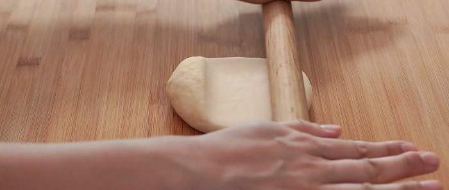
the camera and the dough at [222, 91] less than 90 cm apart? Return a boolean.
true

the camera and pixel [37, 106] less than 90 cm apart? Return a boolean.
true

the camera and pixel [230, 2] less than 140 cm apart? Return a boolean.
true

the camera and pixel [35, 13] less than 200 cm apart? Return a boolean.
true

